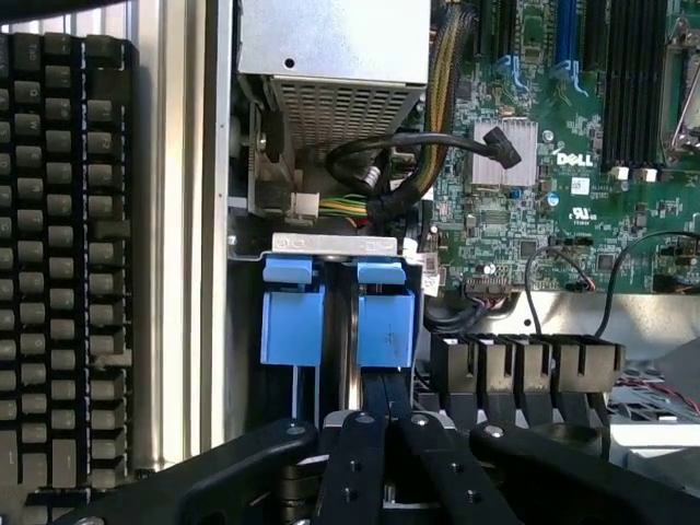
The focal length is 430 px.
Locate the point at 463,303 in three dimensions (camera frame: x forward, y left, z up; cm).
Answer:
(30.0, -7.9, -2.5)

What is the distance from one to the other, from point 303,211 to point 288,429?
121mm

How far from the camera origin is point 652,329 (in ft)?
1.066

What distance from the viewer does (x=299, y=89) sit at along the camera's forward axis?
14.8cm

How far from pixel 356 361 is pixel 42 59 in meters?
0.268

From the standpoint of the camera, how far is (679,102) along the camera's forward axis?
30.2 centimetres

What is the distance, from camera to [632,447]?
8.97 inches

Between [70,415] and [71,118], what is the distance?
0.184 m

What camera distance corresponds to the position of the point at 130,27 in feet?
0.952

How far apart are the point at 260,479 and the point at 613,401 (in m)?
0.245

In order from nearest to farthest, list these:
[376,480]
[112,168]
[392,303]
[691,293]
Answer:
[376,480] < [392,303] < [112,168] < [691,293]

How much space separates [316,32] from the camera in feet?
0.453

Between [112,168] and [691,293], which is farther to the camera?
[691,293]

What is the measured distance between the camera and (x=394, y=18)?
14.0 centimetres

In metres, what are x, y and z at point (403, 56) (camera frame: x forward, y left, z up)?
(0.140, -0.018, 0.069)

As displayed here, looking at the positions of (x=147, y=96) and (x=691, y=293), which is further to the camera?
(x=691, y=293)

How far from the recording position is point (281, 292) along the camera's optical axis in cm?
15.2

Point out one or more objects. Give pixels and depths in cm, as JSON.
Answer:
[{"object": "disk", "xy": [293, 317], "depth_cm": 15.4}]
